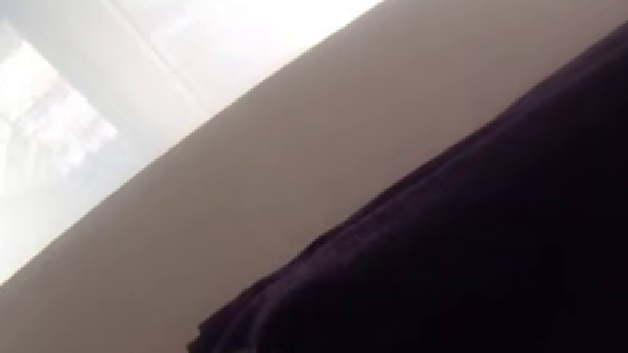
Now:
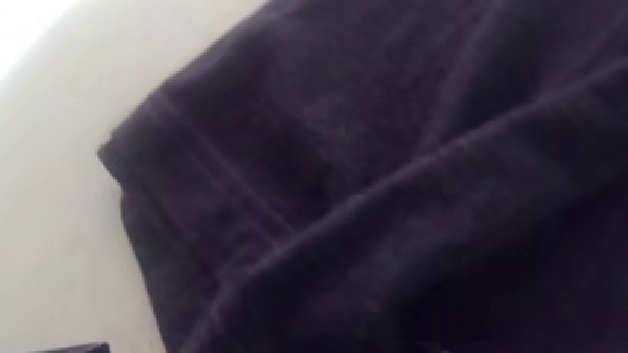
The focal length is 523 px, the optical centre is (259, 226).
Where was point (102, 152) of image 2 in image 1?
[188, 346]
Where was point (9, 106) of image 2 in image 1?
[93, 256]
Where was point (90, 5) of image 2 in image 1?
[180, 162]
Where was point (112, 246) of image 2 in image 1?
out of view
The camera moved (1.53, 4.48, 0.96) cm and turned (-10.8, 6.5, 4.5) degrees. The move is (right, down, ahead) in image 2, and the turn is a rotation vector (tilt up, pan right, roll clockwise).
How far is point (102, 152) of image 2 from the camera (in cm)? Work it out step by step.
In image 1: (188, 346)
Lens distortion: too large to triangulate
Depth by eye ≈ 21.3 cm
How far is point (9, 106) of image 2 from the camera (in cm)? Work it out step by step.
In image 1: (93, 256)
Lens distortion: too large to triangulate
Depth by eye ≈ 29.6 cm
